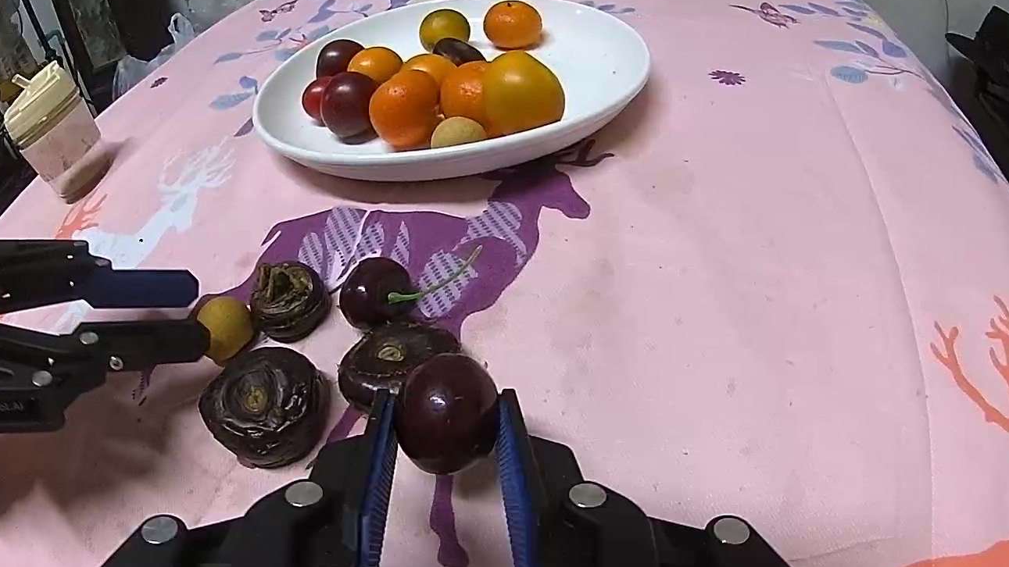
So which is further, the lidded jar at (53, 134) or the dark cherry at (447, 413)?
That would be the lidded jar.
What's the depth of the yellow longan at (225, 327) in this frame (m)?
Looks like 0.186m.
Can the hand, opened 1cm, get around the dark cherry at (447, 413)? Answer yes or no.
No.
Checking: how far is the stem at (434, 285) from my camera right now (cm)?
Close to 19.5cm.
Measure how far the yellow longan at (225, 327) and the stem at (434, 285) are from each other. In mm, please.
90mm or so.
